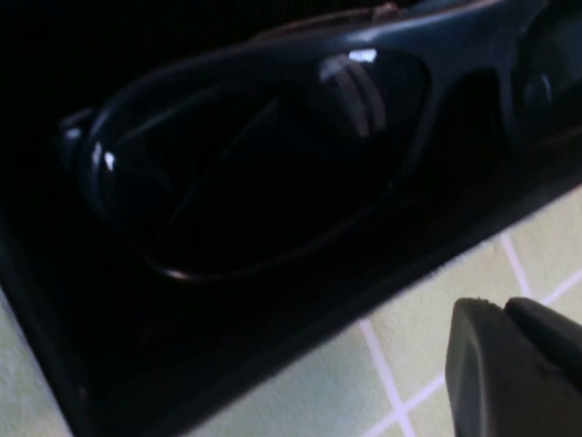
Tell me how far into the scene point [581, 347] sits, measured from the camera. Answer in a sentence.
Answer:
Point [581, 347] appears at a camera distance of 4 inches.
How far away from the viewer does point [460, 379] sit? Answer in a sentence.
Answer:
The scene depth at point [460, 379] is 4 inches.
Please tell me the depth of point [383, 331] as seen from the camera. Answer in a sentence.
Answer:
In this image, the depth of point [383, 331] is roughly 4 inches.
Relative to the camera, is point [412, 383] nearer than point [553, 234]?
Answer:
Yes
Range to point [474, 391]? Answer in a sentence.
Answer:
Point [474, 391] appears at a camera distance of 4 inches.
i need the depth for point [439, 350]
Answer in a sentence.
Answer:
The camera is separated from point [439, 350] by 4 inches.
